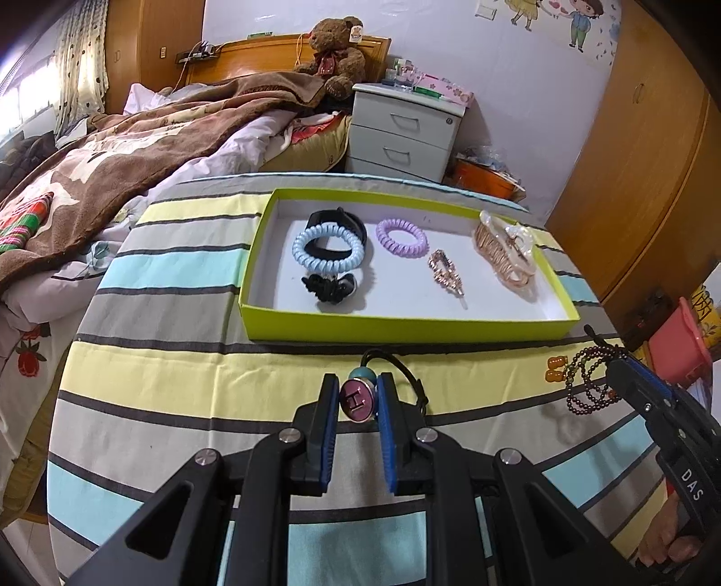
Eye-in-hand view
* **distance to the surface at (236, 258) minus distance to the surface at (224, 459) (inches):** 5.9
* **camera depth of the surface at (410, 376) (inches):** 6.9
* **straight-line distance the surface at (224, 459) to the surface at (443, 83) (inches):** 53.5
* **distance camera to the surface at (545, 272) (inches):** 9.5
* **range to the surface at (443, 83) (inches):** 33.7
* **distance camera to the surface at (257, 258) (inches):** 7.7
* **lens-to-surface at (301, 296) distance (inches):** 7.9
